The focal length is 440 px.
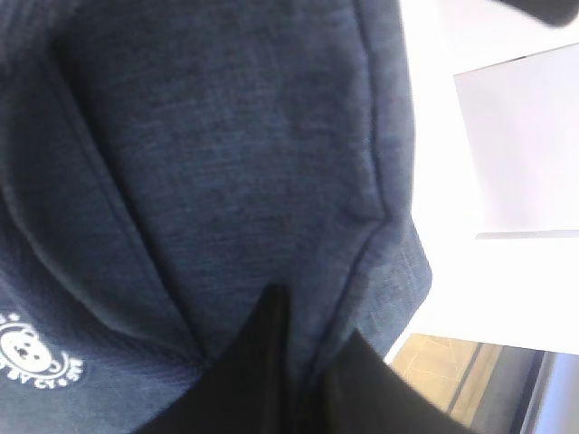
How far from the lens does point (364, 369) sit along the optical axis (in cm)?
8.0

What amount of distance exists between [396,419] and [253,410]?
0.068 feet

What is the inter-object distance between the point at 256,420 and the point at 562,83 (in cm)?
67.5

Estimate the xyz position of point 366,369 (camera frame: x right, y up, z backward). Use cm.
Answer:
(1.4, -3.0, -8.0)

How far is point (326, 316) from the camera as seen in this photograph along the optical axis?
9.8cm

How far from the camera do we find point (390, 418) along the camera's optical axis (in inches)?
2.55

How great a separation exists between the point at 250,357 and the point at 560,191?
0.73 meters

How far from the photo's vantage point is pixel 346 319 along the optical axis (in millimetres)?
96

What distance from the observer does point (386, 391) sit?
73mm

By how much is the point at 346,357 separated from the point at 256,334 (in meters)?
0.02

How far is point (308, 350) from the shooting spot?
8.7cm

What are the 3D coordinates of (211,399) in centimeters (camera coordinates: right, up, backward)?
(-1.2, -3.0, -6.9)

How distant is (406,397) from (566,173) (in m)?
0.71

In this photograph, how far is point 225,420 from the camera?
6.3cm

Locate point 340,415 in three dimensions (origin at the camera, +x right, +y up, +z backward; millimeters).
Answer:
(7, -31, -66)

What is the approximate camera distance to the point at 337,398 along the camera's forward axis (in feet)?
0.23

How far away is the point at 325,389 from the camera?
0.07 meters
